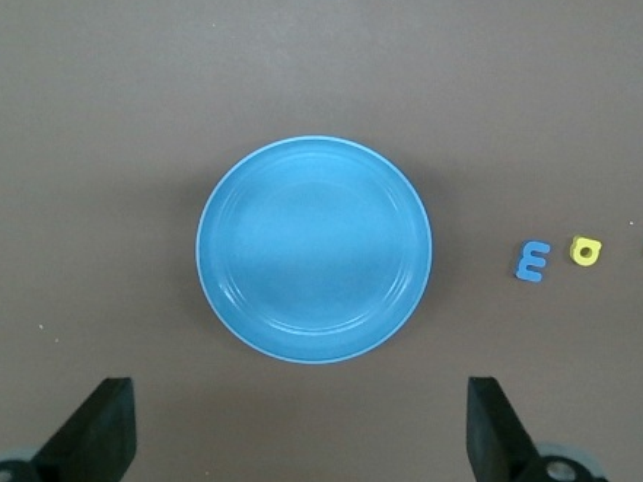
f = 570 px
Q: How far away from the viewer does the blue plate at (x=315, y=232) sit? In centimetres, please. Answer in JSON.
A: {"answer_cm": 49.1}
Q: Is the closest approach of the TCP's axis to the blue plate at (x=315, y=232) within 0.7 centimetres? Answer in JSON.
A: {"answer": false}
